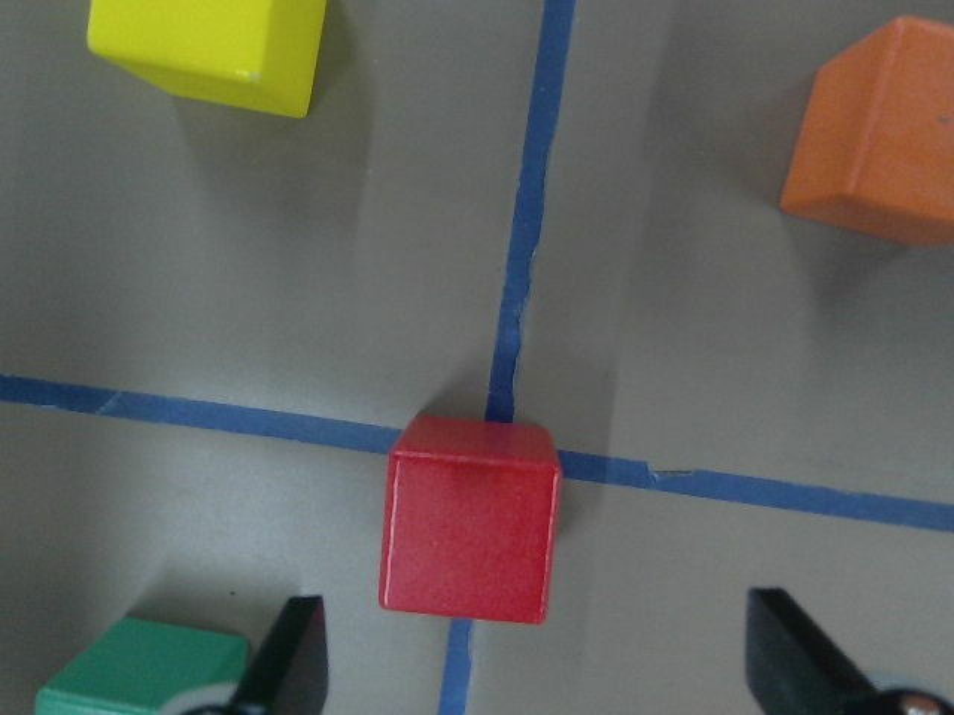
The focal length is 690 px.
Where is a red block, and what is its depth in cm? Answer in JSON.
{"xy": [471, 484], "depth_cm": 19.5}
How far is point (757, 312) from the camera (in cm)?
23.5
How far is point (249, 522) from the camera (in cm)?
25.0
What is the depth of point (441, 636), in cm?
25.3
